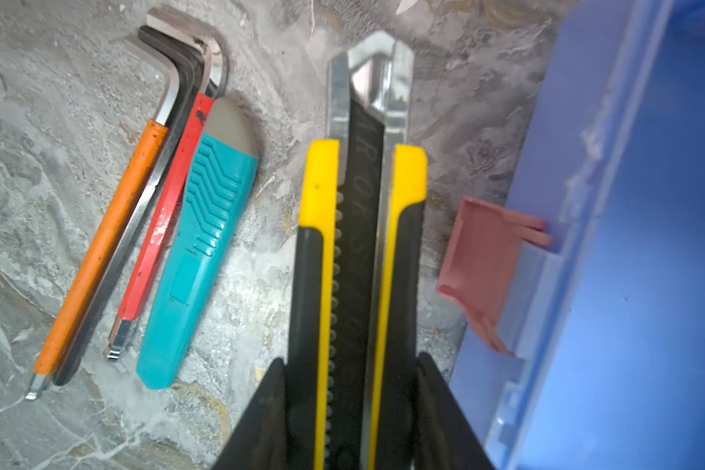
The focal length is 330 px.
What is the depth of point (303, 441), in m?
0.070
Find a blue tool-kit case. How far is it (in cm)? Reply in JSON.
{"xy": [672, 384], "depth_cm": 16.2}
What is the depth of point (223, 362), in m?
0.193
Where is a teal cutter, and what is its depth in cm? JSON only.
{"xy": [222, 170], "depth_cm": 17.1}
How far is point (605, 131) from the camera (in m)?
0.095
